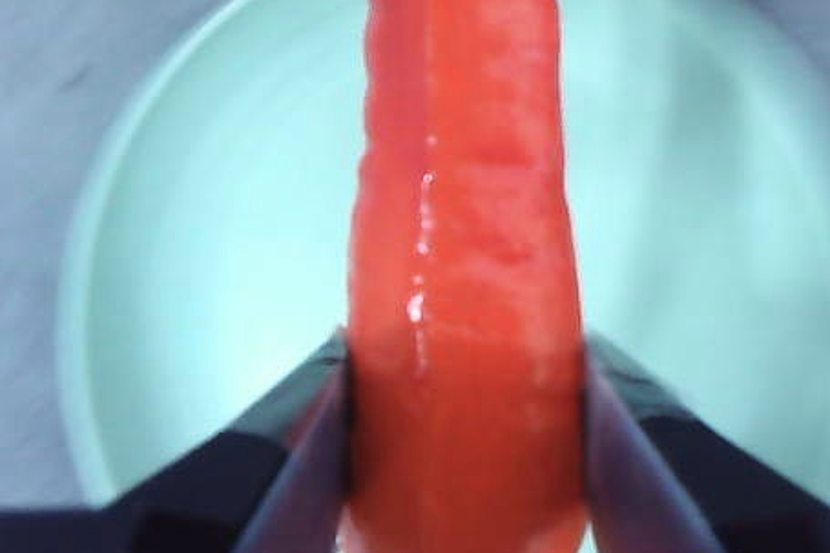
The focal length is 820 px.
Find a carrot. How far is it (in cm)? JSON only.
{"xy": [462, 325], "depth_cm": 10.8}
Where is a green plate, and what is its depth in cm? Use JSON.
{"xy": [741, 263], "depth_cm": 20.9}
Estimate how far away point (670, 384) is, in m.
0.207
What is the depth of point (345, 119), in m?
0.242
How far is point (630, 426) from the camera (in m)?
0.092
